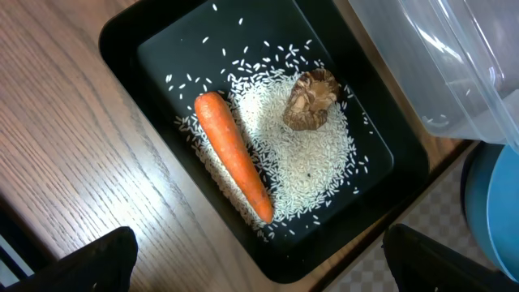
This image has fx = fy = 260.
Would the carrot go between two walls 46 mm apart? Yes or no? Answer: Yes.
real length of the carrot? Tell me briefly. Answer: Around 134 mm long.
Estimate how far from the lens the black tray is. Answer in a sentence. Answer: Its depth is about 245 mm.
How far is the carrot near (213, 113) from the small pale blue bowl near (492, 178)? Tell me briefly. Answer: Close to 269 mm.
